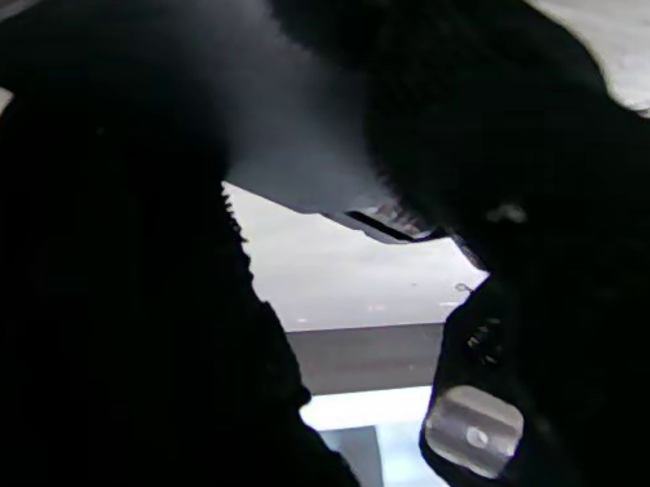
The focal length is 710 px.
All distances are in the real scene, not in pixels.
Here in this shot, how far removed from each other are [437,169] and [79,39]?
39 millimetres

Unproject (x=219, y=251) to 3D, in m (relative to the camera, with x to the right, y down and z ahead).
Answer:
(-0.016, 0.001, 0.108)

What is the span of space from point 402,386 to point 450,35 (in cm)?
56.6

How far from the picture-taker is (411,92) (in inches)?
3.07

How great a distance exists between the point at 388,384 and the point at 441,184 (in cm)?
55.5

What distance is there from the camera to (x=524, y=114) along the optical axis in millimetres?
72

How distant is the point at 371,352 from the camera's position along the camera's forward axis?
1.995ft

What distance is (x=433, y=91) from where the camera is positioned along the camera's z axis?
0.077m

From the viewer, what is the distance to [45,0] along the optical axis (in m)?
0.060

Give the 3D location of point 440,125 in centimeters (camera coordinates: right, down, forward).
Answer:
(1.1, -1.2, 7.6)

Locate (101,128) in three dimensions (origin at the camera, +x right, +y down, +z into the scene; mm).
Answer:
(-29, -15, 88)

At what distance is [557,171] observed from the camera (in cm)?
6.9

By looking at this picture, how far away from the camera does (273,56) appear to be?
3.22 inches

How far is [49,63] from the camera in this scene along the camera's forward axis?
0.071m

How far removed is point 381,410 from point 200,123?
0.541 m

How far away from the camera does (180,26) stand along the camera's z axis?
0.071 meters
